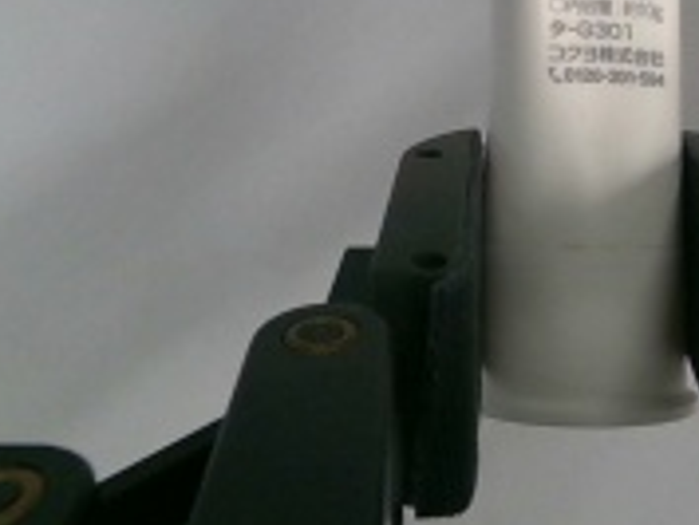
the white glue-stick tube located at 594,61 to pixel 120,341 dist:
10 cm
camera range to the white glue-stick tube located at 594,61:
9 cm
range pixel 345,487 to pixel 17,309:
12 cm
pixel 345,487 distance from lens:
6 cm
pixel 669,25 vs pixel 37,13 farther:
pixel 37,13
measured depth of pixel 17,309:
16 cm
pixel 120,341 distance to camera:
16 cm
